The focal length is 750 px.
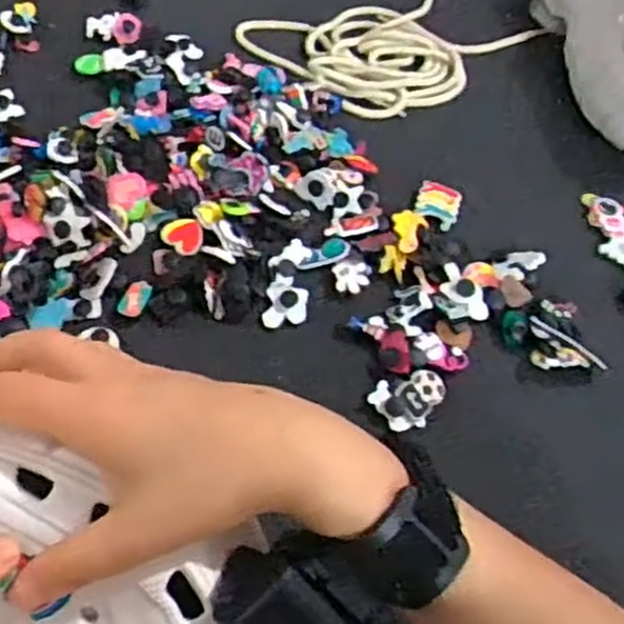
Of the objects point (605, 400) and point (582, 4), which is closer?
point (605, 400)

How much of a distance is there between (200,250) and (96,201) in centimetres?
7.4

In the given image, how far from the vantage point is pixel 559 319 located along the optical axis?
18.99 inches

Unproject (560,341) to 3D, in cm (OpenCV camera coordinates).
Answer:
(14.5, 1.6, 47.3)

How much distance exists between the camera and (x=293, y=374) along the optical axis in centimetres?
46.0

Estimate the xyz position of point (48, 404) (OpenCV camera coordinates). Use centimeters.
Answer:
(-10.3, 3.6, 28.8)

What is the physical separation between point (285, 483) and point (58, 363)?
10.6 cm

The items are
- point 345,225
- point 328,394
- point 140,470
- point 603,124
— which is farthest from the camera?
point 603,124

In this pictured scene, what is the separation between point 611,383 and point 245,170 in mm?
259

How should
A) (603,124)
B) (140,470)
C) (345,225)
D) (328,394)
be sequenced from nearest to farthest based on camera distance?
(140,470), (328,394), (345,225), (603,124)

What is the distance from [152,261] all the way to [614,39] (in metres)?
0.371

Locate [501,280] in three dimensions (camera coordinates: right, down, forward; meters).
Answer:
(0.116, -0.021, 0.489)

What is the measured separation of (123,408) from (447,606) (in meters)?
0.147

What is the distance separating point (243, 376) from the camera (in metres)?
0.459

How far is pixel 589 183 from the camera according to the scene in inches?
21.58

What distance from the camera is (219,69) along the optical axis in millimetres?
555

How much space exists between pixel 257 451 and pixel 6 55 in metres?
0.435

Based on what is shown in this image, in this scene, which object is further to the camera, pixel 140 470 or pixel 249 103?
pixel 249 103

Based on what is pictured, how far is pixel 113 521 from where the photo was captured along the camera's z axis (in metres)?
0.278

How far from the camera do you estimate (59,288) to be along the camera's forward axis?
0.452 metres

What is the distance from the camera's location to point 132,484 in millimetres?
277

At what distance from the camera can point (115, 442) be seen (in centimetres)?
27.7
